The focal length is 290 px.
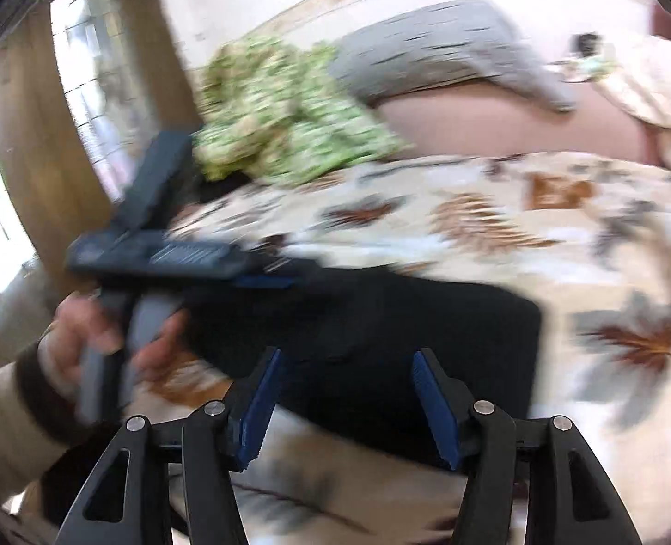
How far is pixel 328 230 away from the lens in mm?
400

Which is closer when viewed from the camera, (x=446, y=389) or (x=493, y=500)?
(x=493, y=500)

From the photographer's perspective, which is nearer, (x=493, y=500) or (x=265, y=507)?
(x=493, y=500)

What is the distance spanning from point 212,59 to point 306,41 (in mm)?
341

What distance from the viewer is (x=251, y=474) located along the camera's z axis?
0.162 metres

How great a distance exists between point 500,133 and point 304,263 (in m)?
0.544

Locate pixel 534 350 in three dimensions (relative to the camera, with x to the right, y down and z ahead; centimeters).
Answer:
(13.5, 5.2, 15.4)

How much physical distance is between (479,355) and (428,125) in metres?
0.555

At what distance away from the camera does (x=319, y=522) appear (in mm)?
125

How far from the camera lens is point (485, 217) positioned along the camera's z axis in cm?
32.5

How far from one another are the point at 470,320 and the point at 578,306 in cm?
11.7

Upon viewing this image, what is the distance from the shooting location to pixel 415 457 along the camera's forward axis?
0.142 m

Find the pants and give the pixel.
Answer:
[386,330]

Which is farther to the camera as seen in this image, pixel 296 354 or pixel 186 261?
pixel 296 354

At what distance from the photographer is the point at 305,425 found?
18.6cm

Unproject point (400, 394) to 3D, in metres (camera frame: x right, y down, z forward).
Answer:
(0.041, 0.079, 0.167)

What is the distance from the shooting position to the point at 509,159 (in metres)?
0.440

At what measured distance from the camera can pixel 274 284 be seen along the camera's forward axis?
169mm
